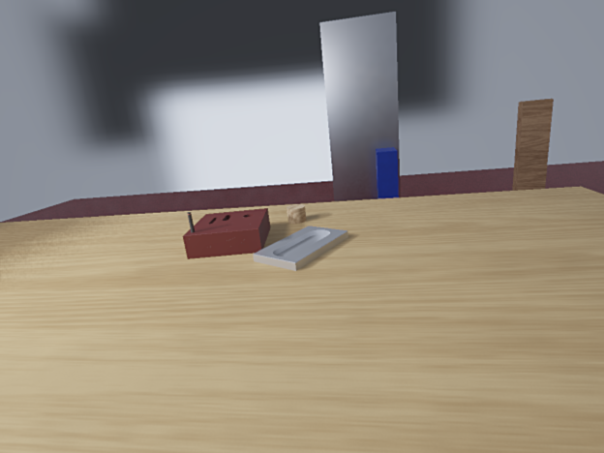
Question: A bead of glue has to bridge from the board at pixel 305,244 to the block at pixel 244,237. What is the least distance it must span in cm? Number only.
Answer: 1.0

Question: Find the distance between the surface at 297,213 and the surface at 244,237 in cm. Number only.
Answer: 11.2

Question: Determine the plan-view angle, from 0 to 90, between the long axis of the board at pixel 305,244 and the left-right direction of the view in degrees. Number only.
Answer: 53

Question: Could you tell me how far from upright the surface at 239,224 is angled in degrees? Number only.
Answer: 90

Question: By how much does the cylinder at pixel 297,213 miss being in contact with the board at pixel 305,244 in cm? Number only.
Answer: 4.3

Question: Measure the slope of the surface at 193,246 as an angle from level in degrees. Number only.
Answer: 90

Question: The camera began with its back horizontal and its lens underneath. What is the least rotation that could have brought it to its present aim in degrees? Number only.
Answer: 73

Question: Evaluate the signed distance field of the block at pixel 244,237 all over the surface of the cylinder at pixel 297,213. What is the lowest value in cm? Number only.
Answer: 2.8

